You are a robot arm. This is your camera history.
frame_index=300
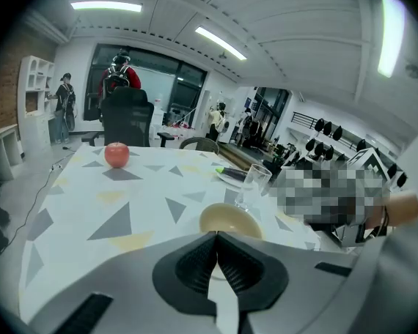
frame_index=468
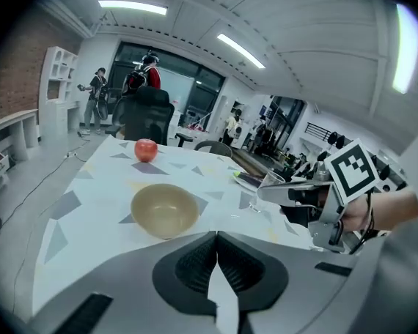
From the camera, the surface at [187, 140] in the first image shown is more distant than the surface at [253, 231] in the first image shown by 54.2 in.
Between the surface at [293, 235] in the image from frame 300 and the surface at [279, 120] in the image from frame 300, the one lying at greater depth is the surface at [279, 120] in the image from frame 300.
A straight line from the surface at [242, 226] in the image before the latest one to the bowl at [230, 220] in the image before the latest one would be 1.1 in long.
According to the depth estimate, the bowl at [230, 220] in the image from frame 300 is 8.5 in from the camera.
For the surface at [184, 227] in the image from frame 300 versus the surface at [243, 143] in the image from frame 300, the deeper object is the surface at [243, 143] in the image from frame 300.
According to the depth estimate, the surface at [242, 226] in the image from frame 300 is 8.1 in from the camera.
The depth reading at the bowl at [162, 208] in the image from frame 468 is 8.1 in.
